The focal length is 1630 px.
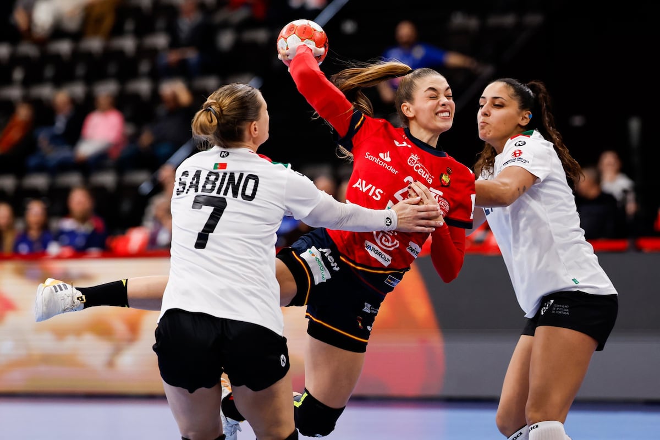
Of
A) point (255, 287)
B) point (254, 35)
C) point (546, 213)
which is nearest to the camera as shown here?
point (255, 287)

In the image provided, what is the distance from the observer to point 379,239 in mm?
8094

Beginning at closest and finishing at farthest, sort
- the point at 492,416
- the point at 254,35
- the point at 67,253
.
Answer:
the point at 492,416 → the point at 67,253 → the point at 254,35

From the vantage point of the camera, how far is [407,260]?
8.30 metres

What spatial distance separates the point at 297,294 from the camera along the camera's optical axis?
819 cm

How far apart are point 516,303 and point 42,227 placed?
6.07 meters

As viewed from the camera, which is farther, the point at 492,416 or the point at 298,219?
the point at 492,416

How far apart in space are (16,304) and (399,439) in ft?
16.7

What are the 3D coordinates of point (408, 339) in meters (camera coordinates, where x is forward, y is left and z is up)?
(13.85, -0.67, -1.02)

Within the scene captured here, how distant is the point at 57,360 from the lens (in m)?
14.7

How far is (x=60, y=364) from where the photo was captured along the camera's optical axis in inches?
577

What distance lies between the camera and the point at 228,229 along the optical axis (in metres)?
6.48

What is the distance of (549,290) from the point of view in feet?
25.7

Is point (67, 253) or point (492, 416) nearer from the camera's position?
point (492, 416)

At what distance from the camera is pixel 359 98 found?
8.73 metres

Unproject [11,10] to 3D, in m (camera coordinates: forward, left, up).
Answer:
(27.22, 5.32, 3.51)

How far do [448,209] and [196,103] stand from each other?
14.1 metres

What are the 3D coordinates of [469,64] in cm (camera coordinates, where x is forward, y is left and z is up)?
(1817, -156, 173)

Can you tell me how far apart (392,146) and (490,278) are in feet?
18.6

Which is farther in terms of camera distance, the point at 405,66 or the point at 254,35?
the point at 254,35

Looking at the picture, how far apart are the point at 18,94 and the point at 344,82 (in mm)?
17228

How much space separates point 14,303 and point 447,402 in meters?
4.09

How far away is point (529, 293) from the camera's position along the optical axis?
316 inches
